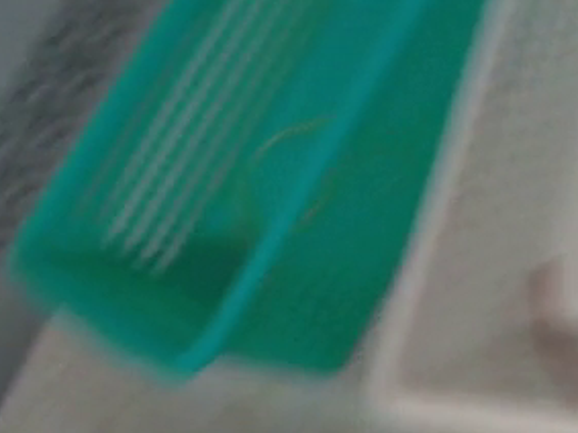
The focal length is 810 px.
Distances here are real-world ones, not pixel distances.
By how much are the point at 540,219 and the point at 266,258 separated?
0.135 meters

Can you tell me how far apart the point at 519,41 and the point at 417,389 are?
0.586 ft

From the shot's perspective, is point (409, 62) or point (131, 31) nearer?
point (409, 62)

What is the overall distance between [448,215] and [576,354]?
0.086m

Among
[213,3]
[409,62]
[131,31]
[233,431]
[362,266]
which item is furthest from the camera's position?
[131,31]

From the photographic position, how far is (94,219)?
0.573 meters

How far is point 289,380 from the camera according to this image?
0.468 metres

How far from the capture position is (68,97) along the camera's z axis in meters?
0.805

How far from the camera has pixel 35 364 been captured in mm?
693

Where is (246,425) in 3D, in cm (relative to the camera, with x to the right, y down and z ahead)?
(-2.5, 12.3, 47.3)

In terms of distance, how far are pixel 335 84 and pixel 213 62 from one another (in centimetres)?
8.8

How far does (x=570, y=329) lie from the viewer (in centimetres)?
34.9

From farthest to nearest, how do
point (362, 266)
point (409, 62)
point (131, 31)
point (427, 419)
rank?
1. point (131, 31)
2. point (362, 266)
3. point (409, 62)
4. point (427, 419)

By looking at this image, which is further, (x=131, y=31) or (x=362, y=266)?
(x=131, y=31)

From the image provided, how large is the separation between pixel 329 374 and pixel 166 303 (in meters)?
0.136

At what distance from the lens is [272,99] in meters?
0.620

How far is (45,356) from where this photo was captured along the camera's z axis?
686 mm

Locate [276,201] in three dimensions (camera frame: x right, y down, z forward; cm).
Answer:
(-0.7, -1.0, 56.4)

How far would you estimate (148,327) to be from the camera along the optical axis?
16.97 inches

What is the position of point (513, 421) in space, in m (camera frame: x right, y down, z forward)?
(0.074, 0.068, 0.254)

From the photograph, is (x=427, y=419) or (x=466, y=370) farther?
(x=466, y=370)

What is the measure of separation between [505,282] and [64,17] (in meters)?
0.574

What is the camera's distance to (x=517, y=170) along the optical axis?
37.4 cm
